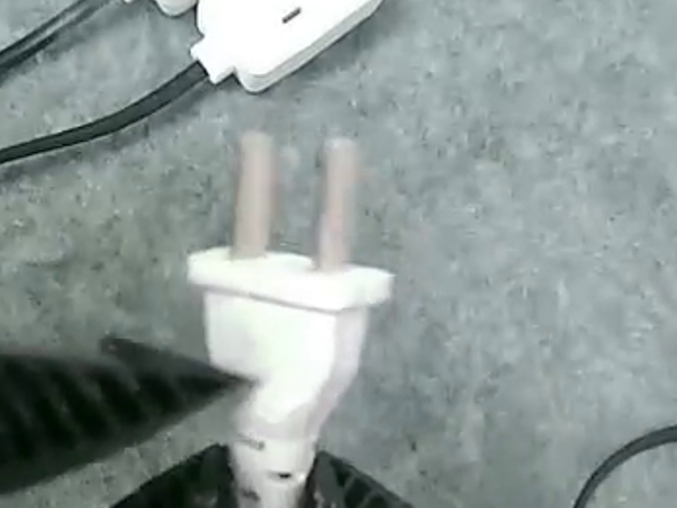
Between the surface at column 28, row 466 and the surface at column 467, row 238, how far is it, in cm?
18.7 centimeters.
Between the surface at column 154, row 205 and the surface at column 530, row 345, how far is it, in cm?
11.7 centimeters.
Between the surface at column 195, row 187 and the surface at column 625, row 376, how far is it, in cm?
14.1 centimeters.
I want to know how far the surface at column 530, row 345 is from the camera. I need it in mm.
261 millimeters.
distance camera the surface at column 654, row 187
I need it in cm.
27.9 centimeters.
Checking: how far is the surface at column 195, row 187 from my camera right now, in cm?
24.8 centimeters.
